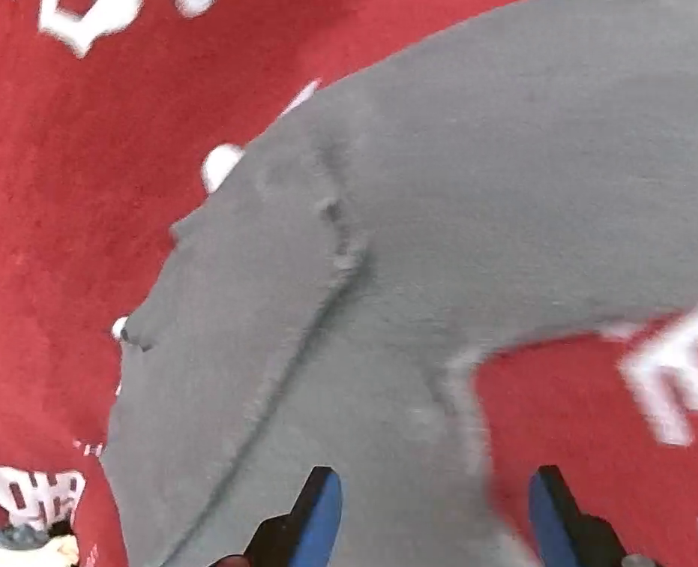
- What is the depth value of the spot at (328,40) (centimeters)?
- 24.5 centimeters
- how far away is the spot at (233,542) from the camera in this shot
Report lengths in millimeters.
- 230 millimeters
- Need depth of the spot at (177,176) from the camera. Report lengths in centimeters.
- 30.6 centimeters
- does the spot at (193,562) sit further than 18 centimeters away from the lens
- yes
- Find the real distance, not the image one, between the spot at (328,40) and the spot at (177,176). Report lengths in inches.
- 5.4 inches
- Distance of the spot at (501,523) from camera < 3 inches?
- no
